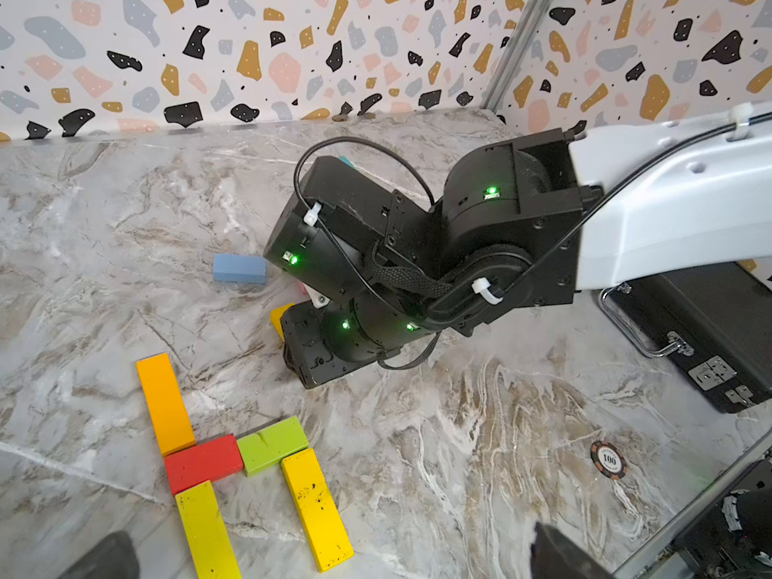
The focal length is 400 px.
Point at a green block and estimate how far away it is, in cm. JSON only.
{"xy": [281, 438], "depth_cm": 36.5}
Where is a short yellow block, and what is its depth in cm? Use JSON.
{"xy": [155, 369], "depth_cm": 37.5}
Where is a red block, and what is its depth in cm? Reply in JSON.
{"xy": [210, 460], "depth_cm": 34.1}
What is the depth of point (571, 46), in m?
0.756
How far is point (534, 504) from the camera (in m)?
0.393
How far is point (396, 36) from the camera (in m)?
0.688
